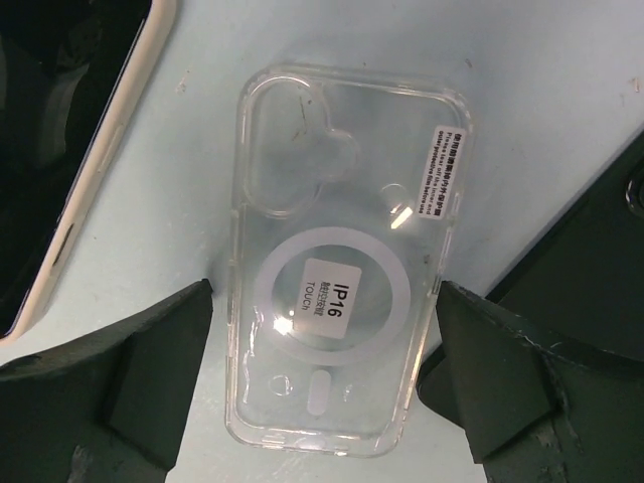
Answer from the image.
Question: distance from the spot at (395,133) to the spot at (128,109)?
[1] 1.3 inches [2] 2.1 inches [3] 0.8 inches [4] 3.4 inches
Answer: 4

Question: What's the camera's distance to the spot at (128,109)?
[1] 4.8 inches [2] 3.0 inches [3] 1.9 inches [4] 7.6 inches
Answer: 1

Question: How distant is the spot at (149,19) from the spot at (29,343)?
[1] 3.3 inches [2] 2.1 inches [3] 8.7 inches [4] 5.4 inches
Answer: 4

